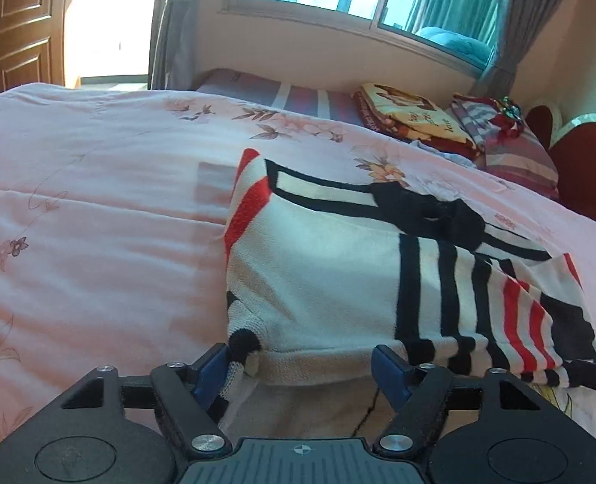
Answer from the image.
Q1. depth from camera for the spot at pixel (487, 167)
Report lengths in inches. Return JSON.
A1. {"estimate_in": 46.7}

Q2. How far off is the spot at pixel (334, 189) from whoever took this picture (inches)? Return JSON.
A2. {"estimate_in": 12.6}

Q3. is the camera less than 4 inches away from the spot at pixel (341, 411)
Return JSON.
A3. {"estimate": false}

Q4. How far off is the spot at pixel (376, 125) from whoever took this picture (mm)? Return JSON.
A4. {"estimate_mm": 1224}

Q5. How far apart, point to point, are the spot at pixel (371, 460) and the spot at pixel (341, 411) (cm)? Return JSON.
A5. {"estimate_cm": 12.0}

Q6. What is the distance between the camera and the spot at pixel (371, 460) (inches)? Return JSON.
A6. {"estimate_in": 2.0}

